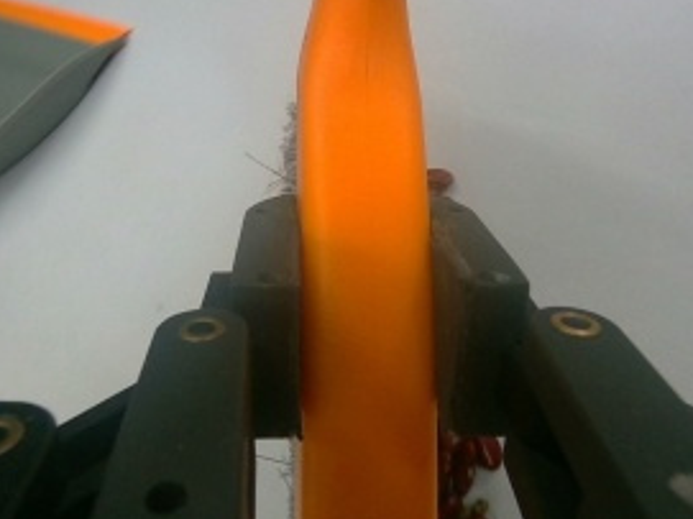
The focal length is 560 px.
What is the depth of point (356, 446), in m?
0.081
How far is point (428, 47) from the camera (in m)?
0.217
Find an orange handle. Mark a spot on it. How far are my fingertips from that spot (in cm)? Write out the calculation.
Where the fingertips would meet: at (357, 280), depth: about 11.2 cm
Orange handle: at (364, 497), depth: about 7.8 cm
Forward = object depth - fingertip depth = 7.8 - 11.2 = -3.4 cm
Right of the fingertips: about -0.2 cm
Down from the fingertips: about 2.9 cm
Distance = sqrt(forward^2 + right^2 + down^2) = sqrt((-3.4)^2 + (-0.2)^2 + 2.9^2) = 4.5 cm
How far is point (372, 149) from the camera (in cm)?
8.0
